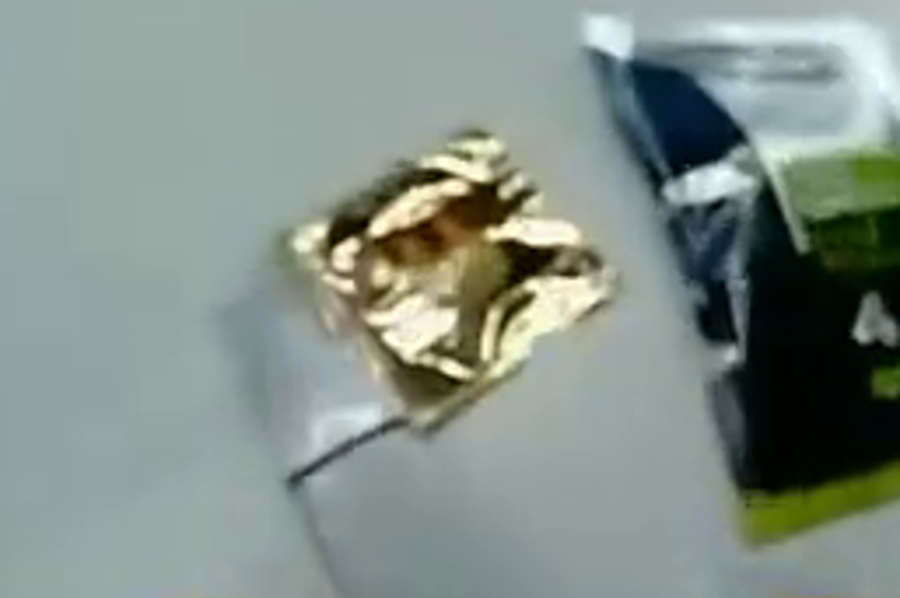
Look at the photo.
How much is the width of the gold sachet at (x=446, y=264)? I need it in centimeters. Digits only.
6.0
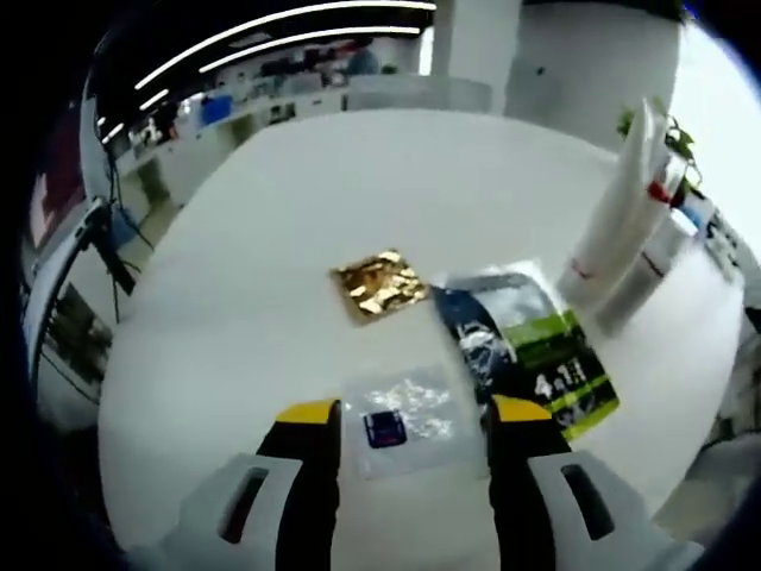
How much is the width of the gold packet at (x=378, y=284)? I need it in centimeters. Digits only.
6.1
